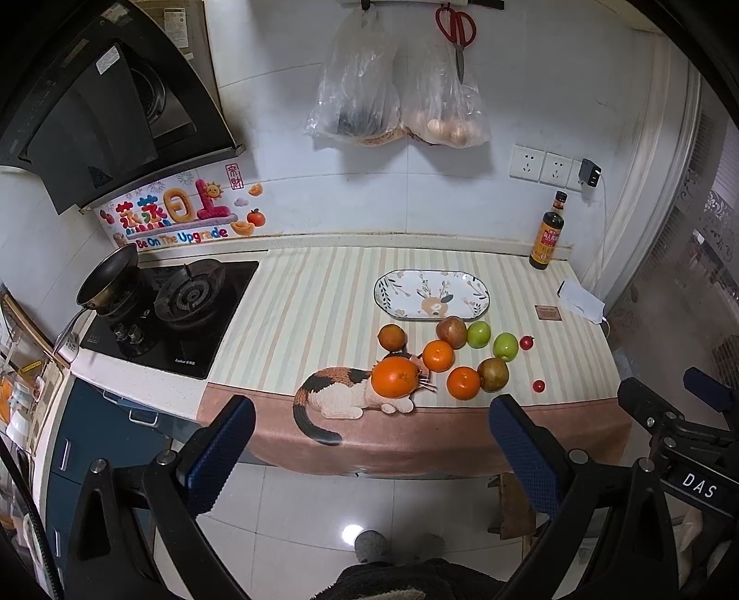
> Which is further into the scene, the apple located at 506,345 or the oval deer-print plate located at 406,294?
the oval deer-print plate
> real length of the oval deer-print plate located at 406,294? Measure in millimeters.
278 millimeters
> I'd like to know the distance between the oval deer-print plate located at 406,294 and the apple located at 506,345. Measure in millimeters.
264 millimeters
